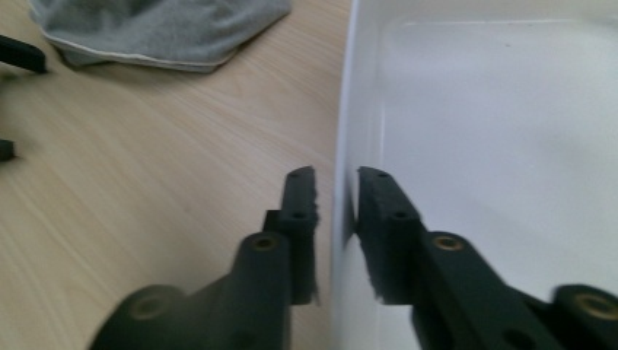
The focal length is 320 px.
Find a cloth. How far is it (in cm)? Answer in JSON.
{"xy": [159, 28], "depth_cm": 23.7}
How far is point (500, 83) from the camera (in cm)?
21.5
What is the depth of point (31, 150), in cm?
24.5
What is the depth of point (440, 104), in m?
0.214
